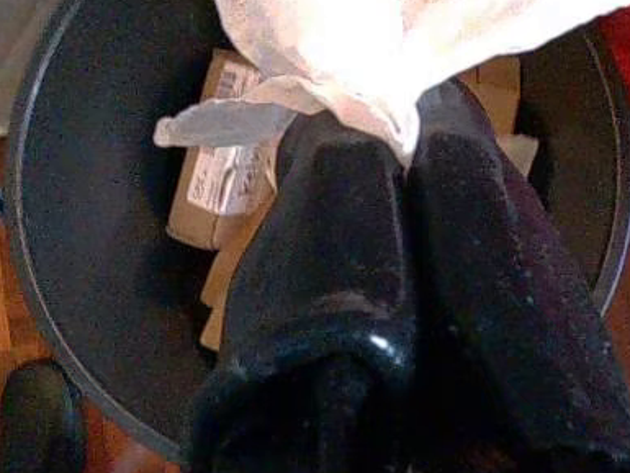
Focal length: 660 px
**Question:** Need depth of the surface at [490, 228] from the camera.
**Answer:** 6.0 cm

**Question:** How far back from the lens is the surface at [604, 115]?
**Answer:** 30.0 cm

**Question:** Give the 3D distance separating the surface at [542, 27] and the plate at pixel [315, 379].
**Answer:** This photo doesn't show any plate.

**Question:** Where in the image do you see the bin, and how far from the camera (in cm)?
**Answer:** [99, 125], 35.7 cm

